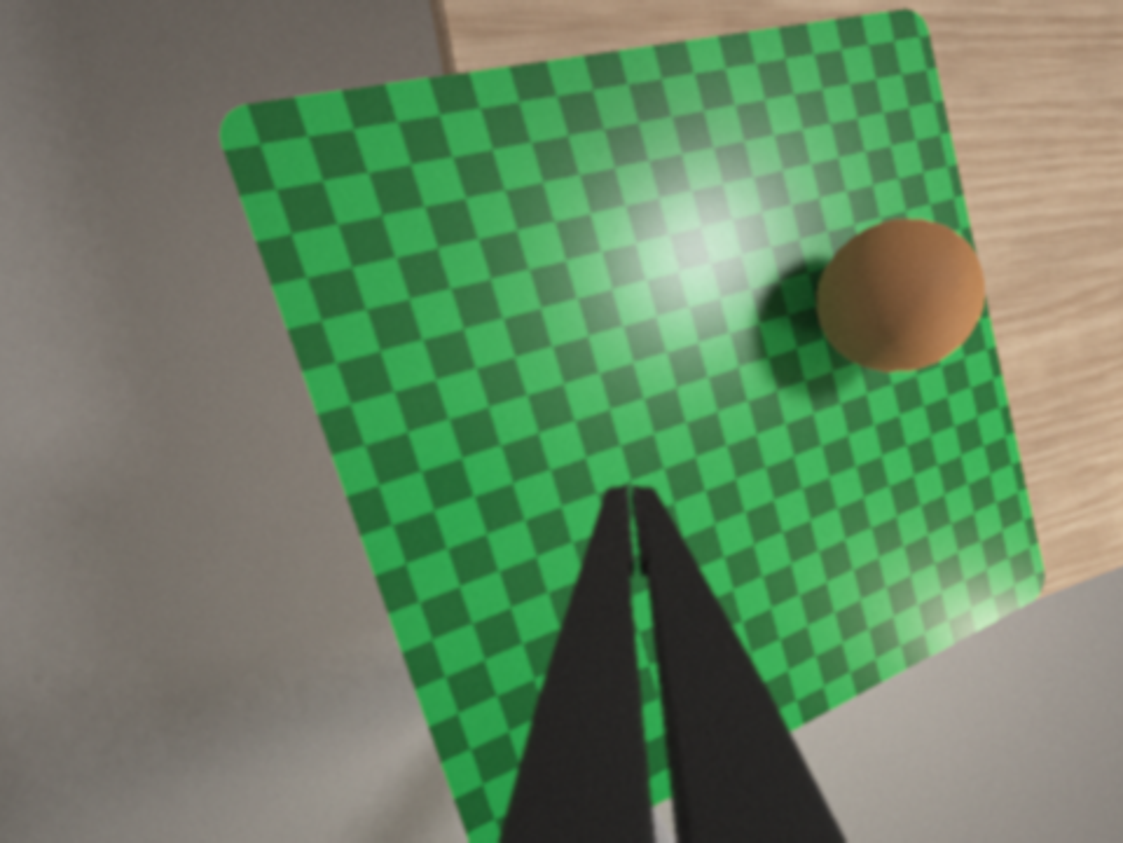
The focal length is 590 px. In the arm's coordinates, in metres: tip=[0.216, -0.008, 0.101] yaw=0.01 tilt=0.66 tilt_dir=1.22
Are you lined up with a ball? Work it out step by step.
Ball: pixel (901, 296)
Spot straight below the gripper: (528, 450)
Error right in the picture: about 0.140 m
Error up in the picture: about 0.060 m
Picture right, in the arm's axes = (cos(yaw), sin(yaw)) = (cos(0.01), sin(0.01)) = (1.000, 0.010)
Picture up, in the arm's axes = (-sin(yaw), cos(yaw)) = (-0.010, 1.000)
Move = error right * picture right + error up * picture up = 0.140 * (1.000, 0.010) + 0.060 * (-0.010, 1.000) = (0.139, 0.061) m
Goal = tip + move = (0.216, -0.008) + (0.139, 0.061) = (0.355, 0.053) m
Length of the move = sqrt(0.139^2 + 0.061^2) = 0.152 m
Lined up (within 0.02 m)? 0.152 >= 0.02, so no
